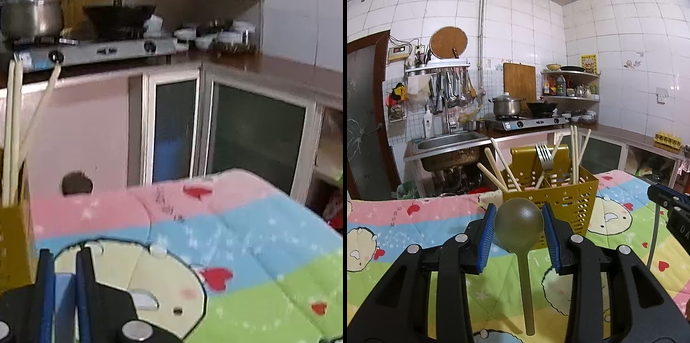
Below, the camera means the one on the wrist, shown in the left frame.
For this image, determine the depth of pixel (162, 138).
Answer:
1.56 m
For this image, determine the depth of pixel (164, 13).
Answer:
1.99 m
For this image, determine the depth of pixel (300, 310).
Answer:
0.29 m
For this image, determine the depth of pixel (30, 101).
Answer:
1.10 m
For this image, determine the depth of pixel (213, 309).
Answer:
0.30 m
For this image, determine the depth of pixel (191, 29).
Answer:
1.99 m
